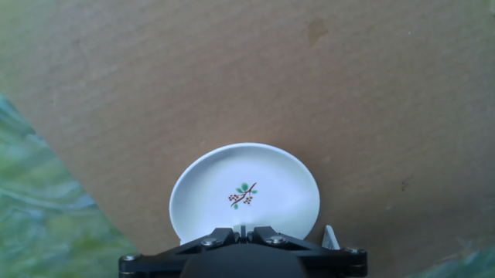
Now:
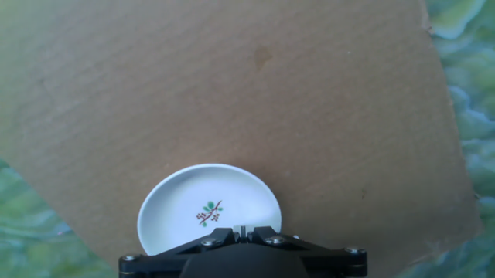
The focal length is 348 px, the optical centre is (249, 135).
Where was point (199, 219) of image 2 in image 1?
[231, 201]
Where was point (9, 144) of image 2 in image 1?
[37, 109]
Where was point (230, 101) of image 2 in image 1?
[276, 78]
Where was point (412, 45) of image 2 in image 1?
[478, 30]
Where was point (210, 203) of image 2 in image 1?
[244, 185]
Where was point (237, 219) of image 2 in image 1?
[270, 204]
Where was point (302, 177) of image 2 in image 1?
[341, 164]
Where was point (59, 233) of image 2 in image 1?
[82, 206]
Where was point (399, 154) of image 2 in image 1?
[447, 146]
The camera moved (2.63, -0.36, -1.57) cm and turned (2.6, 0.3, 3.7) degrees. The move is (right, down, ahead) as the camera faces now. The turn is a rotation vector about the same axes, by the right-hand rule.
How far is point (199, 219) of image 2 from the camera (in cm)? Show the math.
Same point in image 1: (231, 201)
Lens distortion: small
Without the rotation = (231, 201) rotated by (-2.6, -0.3, -3.7) degrees = (234, 219)
Disparity in x = 234 - 199 = 35 px
Pixels from centre = 234 - 249 = -15 px
Depth = (focal length * move right - pixels from centre * move ahead) / disparity = (348 * 2.63 - (-15) * (-1.57)) / 35 = (915.24 - 23.55) / 35 = 891.69 / 35 = 25.5 cm
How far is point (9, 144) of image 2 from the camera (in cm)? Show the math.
Same point in image 1: (37, 109)
Lens distortion: small
Without the rotation = (37, 109) rotated by (-2.6, -0.3, -3.7) degrees = (34, 139)
Disparity in x = 34 - 9 = 25 px
Pixels from centre = 34 - 249 = -215 px
Depth = (focal length * move right - pixels from centre * move ahead) / disparity = (348 * 2.63 - (-215) * (-1.57)) / 25 = (915.24 - 337.55) / 25 = 577.69 / 25 = 23.1 cm
